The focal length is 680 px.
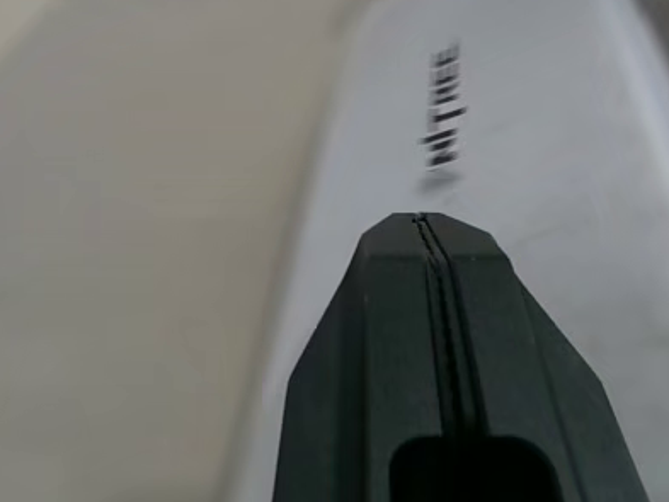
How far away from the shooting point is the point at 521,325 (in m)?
0.068

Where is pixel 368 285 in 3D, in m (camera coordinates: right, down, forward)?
(0.004, 0.003, 0.070)

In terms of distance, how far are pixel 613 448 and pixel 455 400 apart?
0.58 inches

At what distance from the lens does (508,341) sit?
0.218 ft

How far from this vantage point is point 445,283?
7.2cm

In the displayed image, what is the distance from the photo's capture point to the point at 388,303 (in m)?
0.069

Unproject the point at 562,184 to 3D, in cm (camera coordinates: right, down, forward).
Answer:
(4.1, -1.2, 11.7)

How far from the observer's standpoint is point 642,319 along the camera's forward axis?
0.094m

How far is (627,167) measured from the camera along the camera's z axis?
11.3cm

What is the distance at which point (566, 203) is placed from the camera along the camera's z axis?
0.374 feet

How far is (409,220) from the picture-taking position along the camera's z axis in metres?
0.085

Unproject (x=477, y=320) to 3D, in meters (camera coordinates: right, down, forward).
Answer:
(0.014, 0.007, 0.068)

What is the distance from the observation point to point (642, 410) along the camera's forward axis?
87 millimetres

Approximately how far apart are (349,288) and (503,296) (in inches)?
0.64
